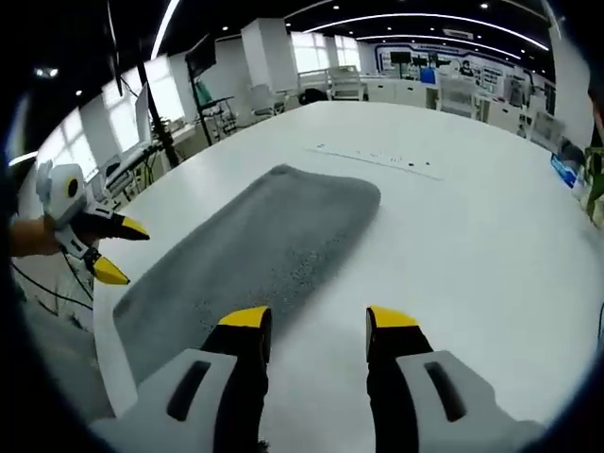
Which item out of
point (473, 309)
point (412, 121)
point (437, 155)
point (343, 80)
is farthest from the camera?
point (343, 80)

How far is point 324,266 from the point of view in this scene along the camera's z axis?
18.0 cm

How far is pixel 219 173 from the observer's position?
41.8 centimetres

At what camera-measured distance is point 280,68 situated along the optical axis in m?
3.427

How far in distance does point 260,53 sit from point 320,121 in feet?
13.686

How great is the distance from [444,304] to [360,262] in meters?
0.089

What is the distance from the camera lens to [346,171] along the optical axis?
1.034 ft

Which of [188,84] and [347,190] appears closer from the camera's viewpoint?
[347,190]

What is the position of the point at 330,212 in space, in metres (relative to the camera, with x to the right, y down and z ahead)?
(0.021, -0.009, 0.226)

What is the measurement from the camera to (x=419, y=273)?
0.528 ft

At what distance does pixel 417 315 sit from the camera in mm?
133

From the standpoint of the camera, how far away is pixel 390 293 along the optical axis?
15.4 centimetres

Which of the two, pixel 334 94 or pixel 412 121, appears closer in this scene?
pixel 412 121

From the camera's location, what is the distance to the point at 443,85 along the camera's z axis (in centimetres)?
155.7

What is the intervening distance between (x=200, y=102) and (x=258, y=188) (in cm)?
180.8

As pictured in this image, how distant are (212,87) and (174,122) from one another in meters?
2.118

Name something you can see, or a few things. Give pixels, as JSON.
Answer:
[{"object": "towel", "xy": [254, 246]}]

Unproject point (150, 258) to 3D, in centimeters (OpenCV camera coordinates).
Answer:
(-26.0, 6.1, 24.1)
